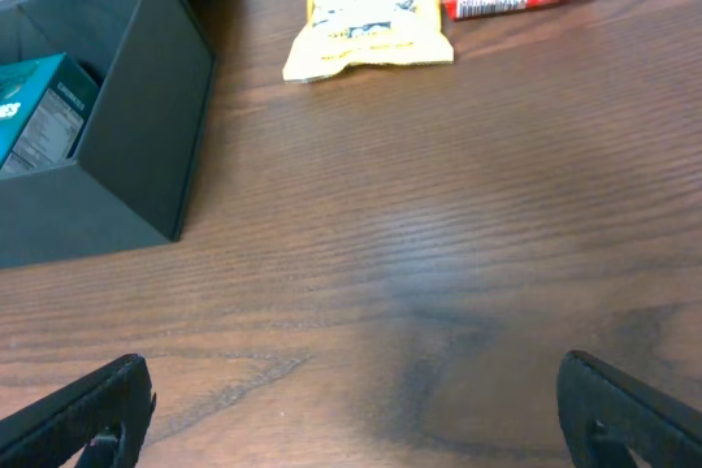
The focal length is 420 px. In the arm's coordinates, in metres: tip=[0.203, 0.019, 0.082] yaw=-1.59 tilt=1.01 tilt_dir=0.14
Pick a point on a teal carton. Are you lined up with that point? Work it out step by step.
Teal carton: pixel (11, 134)
Spot straight below the gripper: (405, 436)
Offset right in the picture ≈ -0.247 m
Offset up in the picture ≈ 0.184 m
Picture right, in the arm's axes = (cos(yaw), sin(yaw)) = (cos(-1.59), sin(-1.59)) = (-0.019, -1.000)
Picture up, in the arm's axes = (-sin(yaw), cos(yaw)) = (1.000, -0.019)
Move = offset right × picture right + offset up × picture up = -0.247 × (-0.019, -1.000) + 0.184 × (1.000, -0.019) = (0.189, 0.244) m
Goal = tip + move = (0.203, 0.019) + (0.189, 0.244) = (0.392, 0.263) m
Length of the move = √(0.189² + 0.244²) = 0.309 m
Lined up (within 0.02 m)? 0.309 ≥ 0.02, so no
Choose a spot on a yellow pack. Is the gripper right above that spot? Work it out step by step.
Yellow pack: pixel (360, 31)
Spot straight below the gripper: (405, 436)
Offset right in the picture ≈ -0.009 m
Offset up in the picture ≈ 0.237 m
Picture right, in the arm's axes = (cos(yaw), sin(yaw)) = (cos(-1.59), sin(-1.59)) = (-0.019, -1.000)
Picture up, in the arm's axes = (-sin(yaw), cos(yaw)) = (1.000, -0.019)
Move = offset right × picture right + offset up × picture up = -0.009 × (-0.019, -1.000) + 0.237 × (1.000, -0.019) = (0.237, 0.004) m
Goal = tip + move = (0.203, 0.019) + (0.237, 0.004) = (0.440, 0.023) m
Length of the move = √(0.237² + 0.004²) = 0.237 m
Lined up (within 0.02 m)? 0.237 ≥ 0.02, so no
